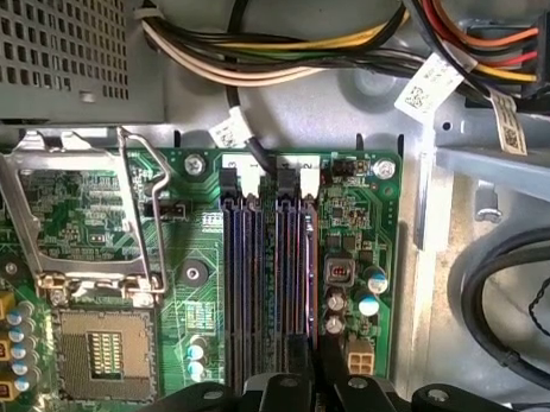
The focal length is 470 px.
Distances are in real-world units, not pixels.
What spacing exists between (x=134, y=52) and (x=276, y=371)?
0.415ft

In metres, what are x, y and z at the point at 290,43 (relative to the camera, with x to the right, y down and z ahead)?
(0.006, -0.059, 0.172)

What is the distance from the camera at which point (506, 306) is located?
0.655 feet

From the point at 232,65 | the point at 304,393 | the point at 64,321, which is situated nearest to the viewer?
the point at 304,393

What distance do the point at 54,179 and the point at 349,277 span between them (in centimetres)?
12.0

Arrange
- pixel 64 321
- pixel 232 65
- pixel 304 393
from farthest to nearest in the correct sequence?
1. pixel 64 321
2. pixel 232 65
3. pixel 304 393

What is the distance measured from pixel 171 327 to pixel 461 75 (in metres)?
0.142

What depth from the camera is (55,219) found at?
18.6cm

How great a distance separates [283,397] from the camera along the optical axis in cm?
10.8

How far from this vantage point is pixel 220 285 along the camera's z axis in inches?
7.26

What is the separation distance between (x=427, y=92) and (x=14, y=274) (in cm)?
17.2

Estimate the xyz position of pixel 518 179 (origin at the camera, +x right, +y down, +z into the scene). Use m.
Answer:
(0.058, -0.006, 0.110)

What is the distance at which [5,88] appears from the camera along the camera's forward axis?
0.274 feet

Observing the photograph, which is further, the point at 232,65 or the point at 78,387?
the point at 78,387

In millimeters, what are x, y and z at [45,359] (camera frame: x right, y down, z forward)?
(-97, 65, 196)

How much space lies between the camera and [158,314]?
0.191 metres

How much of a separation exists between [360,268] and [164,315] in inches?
3.22

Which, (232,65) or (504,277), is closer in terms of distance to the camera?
(232,65)

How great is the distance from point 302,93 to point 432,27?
0.060 meters

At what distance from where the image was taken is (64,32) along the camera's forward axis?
0.348ft

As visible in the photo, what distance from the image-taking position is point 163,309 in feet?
0.626

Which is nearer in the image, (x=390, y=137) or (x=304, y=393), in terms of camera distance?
(x=304, y=393)

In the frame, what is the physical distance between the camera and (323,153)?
0.178 metres
